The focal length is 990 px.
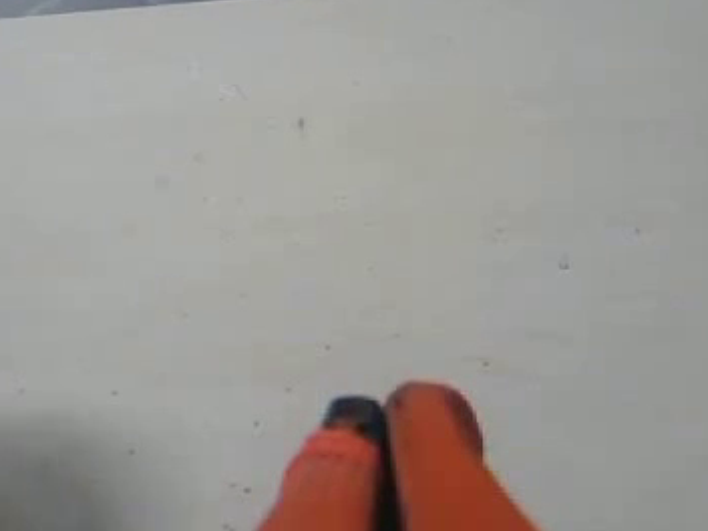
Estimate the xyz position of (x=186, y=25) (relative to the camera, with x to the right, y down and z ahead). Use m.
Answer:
(-0.112, -0.160, 0.654)

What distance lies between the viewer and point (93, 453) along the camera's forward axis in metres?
0.368

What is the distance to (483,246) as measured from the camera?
435mm

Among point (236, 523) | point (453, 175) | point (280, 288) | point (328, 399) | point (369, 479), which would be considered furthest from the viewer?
point (453, 175)

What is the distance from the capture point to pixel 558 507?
327mm

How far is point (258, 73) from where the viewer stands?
58.8 centimetres

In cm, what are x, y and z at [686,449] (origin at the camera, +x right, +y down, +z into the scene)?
(11.3, 6.2, 33.9)

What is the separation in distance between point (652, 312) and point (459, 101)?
192mm

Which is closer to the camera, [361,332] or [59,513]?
[59,513]

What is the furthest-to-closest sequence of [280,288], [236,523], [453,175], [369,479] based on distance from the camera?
[453,175], [280,288], [236,523], [369,479]

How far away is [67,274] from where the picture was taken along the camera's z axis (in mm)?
453

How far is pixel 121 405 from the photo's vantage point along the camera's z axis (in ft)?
1.263

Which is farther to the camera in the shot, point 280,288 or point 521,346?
point 280,288

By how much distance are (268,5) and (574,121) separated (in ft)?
0.841

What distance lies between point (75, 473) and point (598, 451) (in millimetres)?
183

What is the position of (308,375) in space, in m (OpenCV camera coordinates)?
(-0.017, 0.042, 0.386)

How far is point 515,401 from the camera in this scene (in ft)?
1.192

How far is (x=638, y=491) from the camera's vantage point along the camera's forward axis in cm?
32.8

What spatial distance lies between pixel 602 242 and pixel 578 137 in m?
0.087

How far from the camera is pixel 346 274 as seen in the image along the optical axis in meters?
0.431

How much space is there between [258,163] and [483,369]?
187 mm

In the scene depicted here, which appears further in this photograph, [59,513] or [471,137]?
[471,137]

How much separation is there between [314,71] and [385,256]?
187mm
